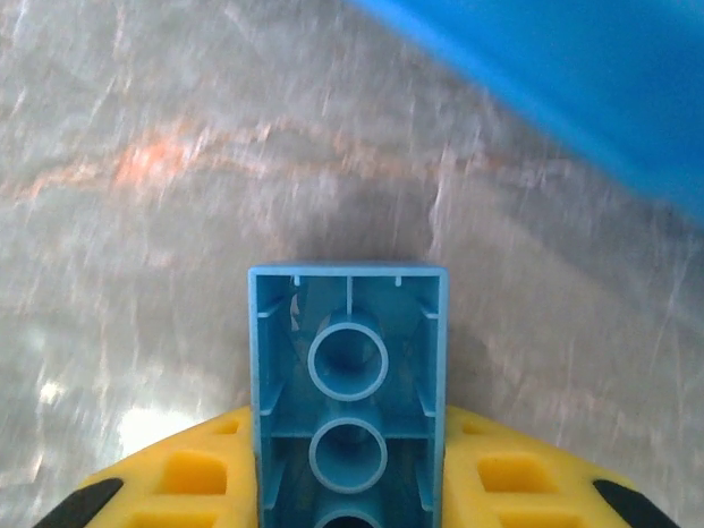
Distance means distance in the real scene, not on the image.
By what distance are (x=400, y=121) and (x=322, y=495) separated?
0.07 meters

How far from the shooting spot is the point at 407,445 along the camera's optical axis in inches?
3.31

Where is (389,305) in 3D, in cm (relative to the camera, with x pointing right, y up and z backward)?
(0.7, -0.8, -8.6)

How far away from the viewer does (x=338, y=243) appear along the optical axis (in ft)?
0.31

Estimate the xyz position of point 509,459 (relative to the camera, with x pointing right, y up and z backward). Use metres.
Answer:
(0.025, -0.031, -0.070)

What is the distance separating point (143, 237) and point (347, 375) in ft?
0.17

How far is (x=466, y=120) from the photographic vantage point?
0.301 ft

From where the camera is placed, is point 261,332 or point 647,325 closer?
point 261,332

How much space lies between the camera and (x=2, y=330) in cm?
9.8

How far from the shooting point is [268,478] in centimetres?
6.7

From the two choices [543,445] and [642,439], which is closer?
[543,445]

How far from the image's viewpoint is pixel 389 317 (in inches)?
3.42

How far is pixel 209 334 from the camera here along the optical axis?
0.318ft

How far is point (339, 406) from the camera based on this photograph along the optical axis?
0.258 feet

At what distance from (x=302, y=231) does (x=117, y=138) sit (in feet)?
0.14

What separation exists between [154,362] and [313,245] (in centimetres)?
4.4

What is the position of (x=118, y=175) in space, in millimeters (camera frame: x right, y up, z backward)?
(-50, 19, -95)

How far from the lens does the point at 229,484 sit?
63 millimetres

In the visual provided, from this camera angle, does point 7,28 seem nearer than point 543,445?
No

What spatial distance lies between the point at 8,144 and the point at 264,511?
9.2 centimetres

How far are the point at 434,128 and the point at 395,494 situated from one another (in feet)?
0.24
